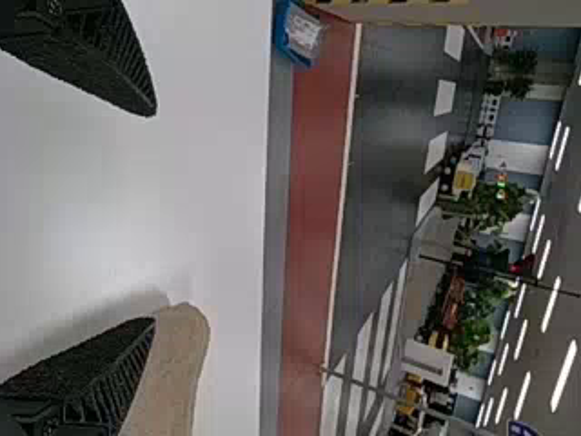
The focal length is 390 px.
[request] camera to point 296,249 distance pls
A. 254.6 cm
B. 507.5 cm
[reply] A
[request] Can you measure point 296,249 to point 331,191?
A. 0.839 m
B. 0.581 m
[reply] B
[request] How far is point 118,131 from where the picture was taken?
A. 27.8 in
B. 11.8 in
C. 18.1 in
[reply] B
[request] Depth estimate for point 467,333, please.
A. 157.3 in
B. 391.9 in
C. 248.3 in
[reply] B
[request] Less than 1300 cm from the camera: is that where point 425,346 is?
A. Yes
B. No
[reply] A
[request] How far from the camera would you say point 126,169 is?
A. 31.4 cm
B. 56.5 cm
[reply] A
